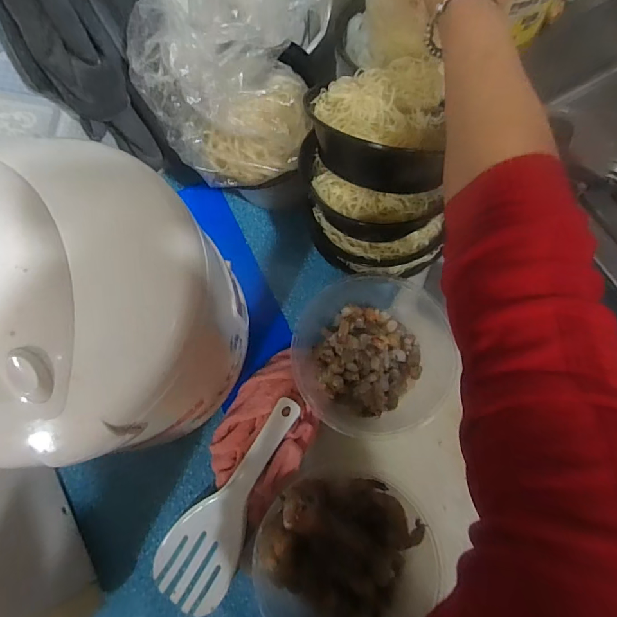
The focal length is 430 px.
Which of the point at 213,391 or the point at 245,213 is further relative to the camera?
the point at 245,213

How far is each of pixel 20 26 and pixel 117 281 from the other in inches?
8.67

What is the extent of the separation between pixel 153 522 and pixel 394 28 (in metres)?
0.60

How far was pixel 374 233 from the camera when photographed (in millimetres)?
439

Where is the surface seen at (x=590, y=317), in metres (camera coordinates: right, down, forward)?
(0.147, 0.005, 0.222)

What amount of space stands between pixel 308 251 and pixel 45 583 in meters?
0.45

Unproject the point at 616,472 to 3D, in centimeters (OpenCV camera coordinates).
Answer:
(12.4, 6.6, 17.2)

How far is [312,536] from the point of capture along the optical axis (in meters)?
0.37

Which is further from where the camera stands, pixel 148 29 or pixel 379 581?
pixel 379 581

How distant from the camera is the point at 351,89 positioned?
0.40 meters

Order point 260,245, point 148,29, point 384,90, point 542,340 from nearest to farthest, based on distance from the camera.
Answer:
point 542,340
point 148,29
point 384,90
point 260,245

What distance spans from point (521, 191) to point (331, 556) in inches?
13.21

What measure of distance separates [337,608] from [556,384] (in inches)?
13.05

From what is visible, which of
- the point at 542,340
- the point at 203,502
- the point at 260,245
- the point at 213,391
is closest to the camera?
the point at 542,340

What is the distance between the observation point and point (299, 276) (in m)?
0.57

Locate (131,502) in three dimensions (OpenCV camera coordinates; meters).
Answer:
(-0.211, 0.232, 0.509)

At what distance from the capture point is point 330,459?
0.48 m

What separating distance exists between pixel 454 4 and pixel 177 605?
63.3cm

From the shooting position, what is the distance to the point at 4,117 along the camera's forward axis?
0.43 meters

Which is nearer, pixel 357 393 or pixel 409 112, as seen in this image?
pixel 409 112

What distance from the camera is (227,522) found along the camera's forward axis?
1.556ft

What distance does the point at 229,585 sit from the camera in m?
0.47

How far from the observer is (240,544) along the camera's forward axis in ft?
1.54
